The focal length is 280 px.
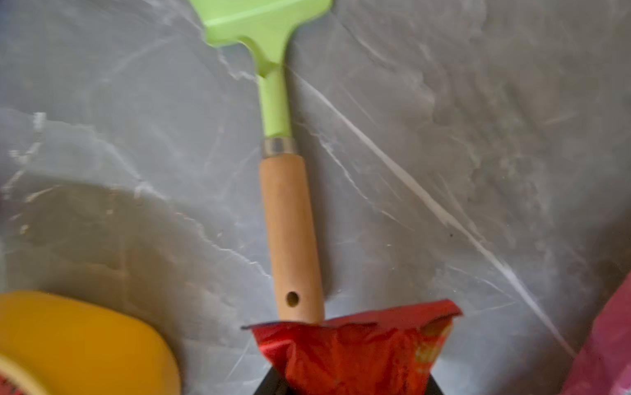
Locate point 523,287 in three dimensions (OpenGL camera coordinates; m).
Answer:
(0.103, -0.042, -0.127)

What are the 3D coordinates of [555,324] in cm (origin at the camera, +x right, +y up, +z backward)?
(11.8, -5.8, -12.3)

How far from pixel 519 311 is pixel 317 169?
123mm

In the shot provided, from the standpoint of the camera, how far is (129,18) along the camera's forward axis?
18.7 centimetres

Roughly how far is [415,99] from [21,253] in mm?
274

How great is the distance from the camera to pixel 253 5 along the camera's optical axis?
6.00 inches

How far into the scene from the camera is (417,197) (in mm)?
141

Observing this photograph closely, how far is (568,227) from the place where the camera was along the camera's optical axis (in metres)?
0.122

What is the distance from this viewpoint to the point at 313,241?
139 mm

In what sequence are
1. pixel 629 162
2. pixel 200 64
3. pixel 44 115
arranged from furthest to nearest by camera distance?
pixel 44 115
pixel 200 64
pixel 629 162

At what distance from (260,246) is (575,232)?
162mm

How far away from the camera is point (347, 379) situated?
0.066 m

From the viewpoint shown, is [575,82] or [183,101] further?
[183,101]

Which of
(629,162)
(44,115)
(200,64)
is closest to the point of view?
(629,162)

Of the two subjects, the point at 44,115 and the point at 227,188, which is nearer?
the point at 227,188

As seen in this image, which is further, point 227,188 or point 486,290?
point 227,188

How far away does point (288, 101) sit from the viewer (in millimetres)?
158

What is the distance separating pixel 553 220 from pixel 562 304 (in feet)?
0.126

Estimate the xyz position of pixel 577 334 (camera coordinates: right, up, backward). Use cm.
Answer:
(12.7, -6.2, -12.0)

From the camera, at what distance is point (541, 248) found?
0.125 meters

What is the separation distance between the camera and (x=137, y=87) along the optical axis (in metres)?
0.185

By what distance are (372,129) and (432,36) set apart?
53mm

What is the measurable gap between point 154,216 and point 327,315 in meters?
0.121
